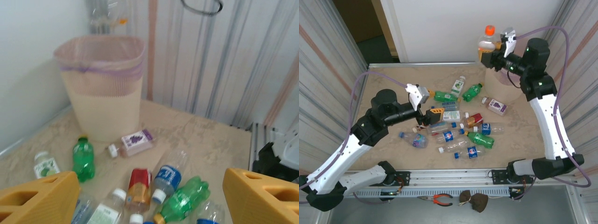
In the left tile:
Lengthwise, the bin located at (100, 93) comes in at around 378 millimeters.
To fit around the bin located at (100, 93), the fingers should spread 224 millimeters.
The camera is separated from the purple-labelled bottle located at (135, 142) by 585 millimeters.
